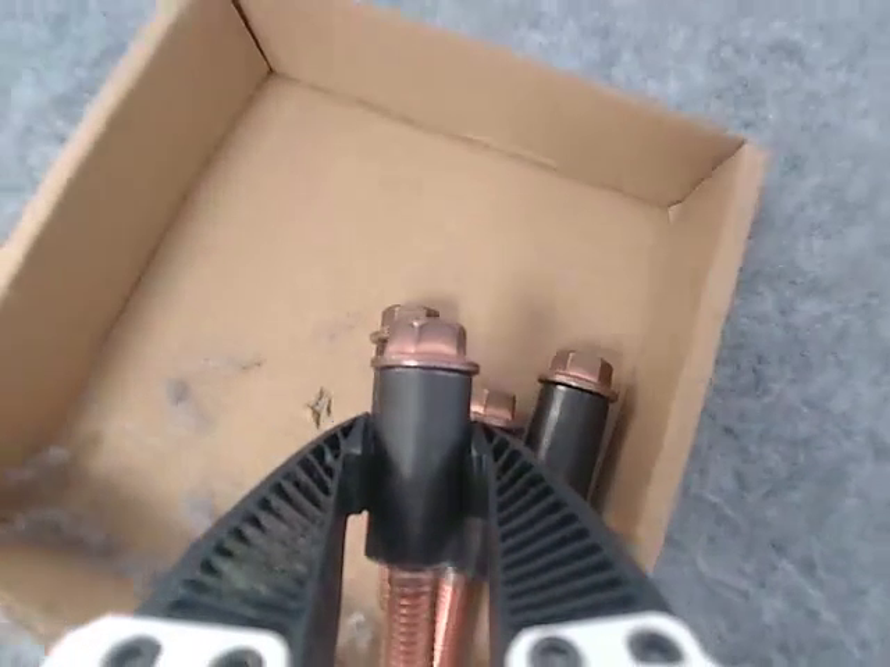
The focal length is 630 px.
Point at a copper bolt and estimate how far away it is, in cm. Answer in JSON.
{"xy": [579, 368], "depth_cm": 16.3}
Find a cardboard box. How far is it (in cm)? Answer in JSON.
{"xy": [288, 167], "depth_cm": 20.2}
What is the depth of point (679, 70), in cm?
21.0
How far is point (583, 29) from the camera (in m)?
0.217
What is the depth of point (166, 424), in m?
0.178
